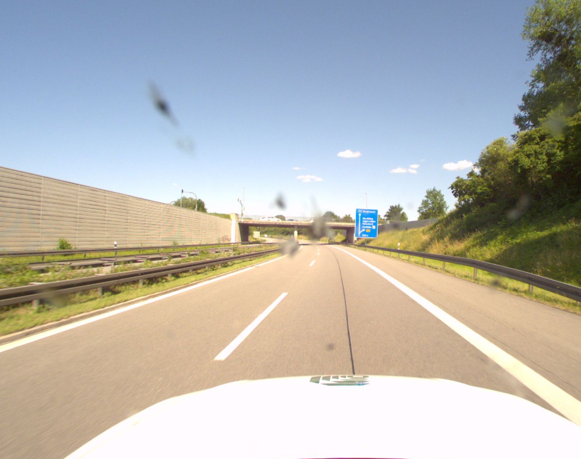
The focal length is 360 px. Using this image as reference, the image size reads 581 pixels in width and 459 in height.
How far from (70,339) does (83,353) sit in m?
1.18

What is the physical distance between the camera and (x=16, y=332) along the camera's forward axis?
6684 millimetres

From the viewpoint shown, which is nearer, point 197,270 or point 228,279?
point 228,279

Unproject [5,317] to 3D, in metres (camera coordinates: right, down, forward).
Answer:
(-5.19, 1.63, 7.37)

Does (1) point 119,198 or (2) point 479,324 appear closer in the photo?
(2) point 479,324

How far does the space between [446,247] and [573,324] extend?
2265 cm

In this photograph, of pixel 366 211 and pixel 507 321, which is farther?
pixel 366 211

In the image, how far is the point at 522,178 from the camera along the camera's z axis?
21851mm

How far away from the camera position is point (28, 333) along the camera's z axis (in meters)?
6.78

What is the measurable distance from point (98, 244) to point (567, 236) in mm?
37606

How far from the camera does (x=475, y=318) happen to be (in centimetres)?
632

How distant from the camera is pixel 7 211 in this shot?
89.5 ft

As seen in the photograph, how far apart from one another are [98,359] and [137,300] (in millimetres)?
5044

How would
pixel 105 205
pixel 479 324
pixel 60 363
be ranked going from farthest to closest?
pixel 105 205 → pixel 479 324 → pixel 60 363

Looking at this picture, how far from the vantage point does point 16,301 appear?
719 centimetres

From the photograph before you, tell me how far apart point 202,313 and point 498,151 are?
24.8 metres

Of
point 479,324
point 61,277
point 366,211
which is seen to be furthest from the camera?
point 366,211

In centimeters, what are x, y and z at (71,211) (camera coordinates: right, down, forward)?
(-1827, -148, 3336)

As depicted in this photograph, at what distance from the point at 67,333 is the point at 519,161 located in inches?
944

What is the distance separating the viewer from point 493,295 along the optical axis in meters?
8.72

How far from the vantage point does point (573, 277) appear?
464 inches

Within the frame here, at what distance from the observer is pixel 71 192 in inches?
1314

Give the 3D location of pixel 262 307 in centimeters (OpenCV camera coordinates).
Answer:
(-62, 182, 862)
